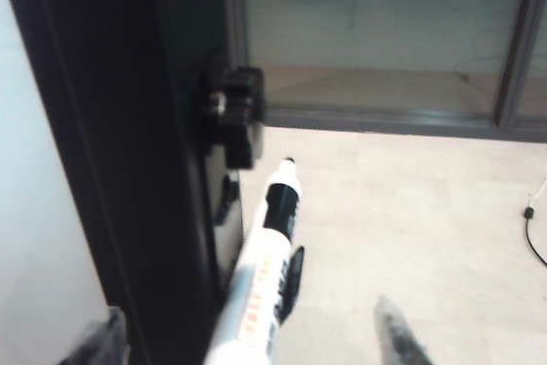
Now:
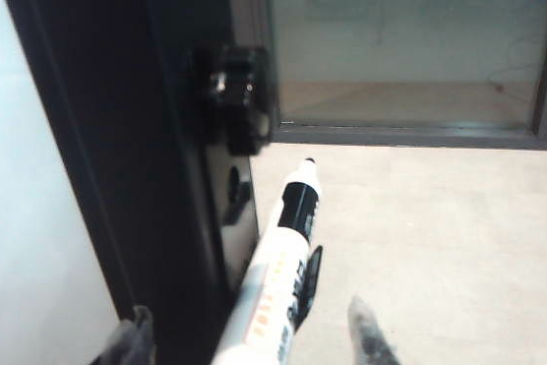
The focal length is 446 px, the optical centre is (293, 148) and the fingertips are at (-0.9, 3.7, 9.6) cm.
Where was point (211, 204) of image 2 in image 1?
[207, 210]
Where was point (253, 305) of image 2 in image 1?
[244, 304]
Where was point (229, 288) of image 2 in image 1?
[220, 286]
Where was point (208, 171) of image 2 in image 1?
[206, 180]
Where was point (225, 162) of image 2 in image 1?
[220, 171]
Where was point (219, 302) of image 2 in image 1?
[210, 298]
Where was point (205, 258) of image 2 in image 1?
[200, 259]
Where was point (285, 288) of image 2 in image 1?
[272, 288]
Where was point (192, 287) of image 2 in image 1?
[187, 287]
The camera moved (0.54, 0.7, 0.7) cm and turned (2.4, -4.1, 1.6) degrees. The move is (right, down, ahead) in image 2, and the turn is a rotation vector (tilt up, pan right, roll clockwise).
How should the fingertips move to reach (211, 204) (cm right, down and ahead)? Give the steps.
In image 1: (207, 210)
Lens distortion: small
Corrected for the turn = (207, 210) rotated by (-2.4, 4.1, -1.6) degrees = (241, 230)
Disparity in x = 241 - 211 = 30 px
Pixels from centre = 241 - 293 = -52 px
Depth = (focal length * move right - pixels from centre * move ahead) / disparity = (446 * 0.54 - (-52) * 0.7) / 30 = (240.84 - (-36.4)) / 30 = 277.24 / 30 = 9.2 cm
Right of the camera = (x - centre x) * depth / focal length = (211 - 293) * 9.2 / 446 = -1.7 cm
Down from the camera = (y - centre y) * depth / focal length = (204 - 148) * 9.2 / 446 = 1.2 cm
Offset = (right, down, depth) - fingertips = (-1.7, 1.2, 9.2) - (-0.9, 3.7, 9.6) = (-0.8, -2.5, -0.4) cm
Would the fingertips close on that exact spot? no
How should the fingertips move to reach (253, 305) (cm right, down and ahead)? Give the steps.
In image 1: (244, 304)
Lens distortion: small
Corrected for the turn = (244, 304) rotated by (-2.4, 4.1, -1.6) degrees = (280, 325)
Disparity in x = 280 - 253 = 27 px
Pixels from centre = 280 - 293 = -13 px
Depth = (focal length * move right - pixels from centre * move ahead) / disparity = (446 * 0.54 - (-13) * 0.7) / 27 = (240.84 - (-9.1)) / 27 = 249.94 / 27 = 9.3 cm
Right of the camera = (x - centre x) * depth / focal length = (253 - 293) * 9.3 / 446 = -0.8 cm
Down from the camera = (y - centre y) * depth / focal length = (305 - 148) * 9.3 / 446 = 3.3 cm
Offset = (right, down, depth) - fingertips = (-0.8, 3.3, 9.3) - (-0.9, 3.7, 9.6) = (0.1, -0.4, -0.3) cm
Would the fingertips close on that exact spot? yes
